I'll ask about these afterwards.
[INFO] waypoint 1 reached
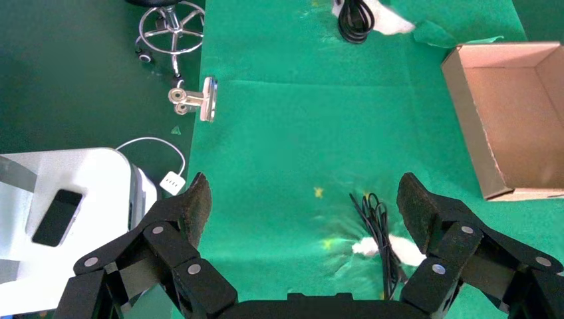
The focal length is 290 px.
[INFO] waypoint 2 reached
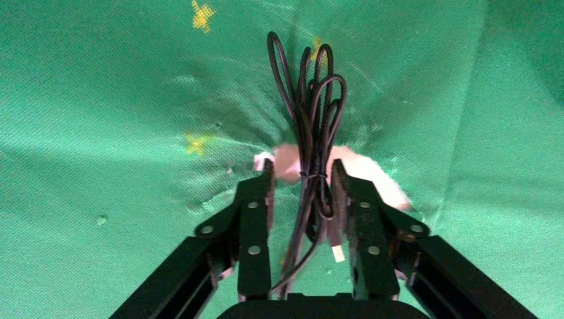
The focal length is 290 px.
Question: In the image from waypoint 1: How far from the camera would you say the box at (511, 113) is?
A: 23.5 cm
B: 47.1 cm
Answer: B

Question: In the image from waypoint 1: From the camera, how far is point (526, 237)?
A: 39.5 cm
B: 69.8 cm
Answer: A

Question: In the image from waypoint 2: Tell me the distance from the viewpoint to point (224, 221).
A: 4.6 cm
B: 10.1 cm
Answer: B

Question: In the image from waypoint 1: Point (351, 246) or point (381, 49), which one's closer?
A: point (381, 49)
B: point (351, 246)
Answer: B

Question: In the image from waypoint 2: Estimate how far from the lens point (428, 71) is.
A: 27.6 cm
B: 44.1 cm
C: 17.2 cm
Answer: C

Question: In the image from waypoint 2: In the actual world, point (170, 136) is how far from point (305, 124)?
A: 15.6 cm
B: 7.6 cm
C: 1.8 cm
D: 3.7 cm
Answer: B

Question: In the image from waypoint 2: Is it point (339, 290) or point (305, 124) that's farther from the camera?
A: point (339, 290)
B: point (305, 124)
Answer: A

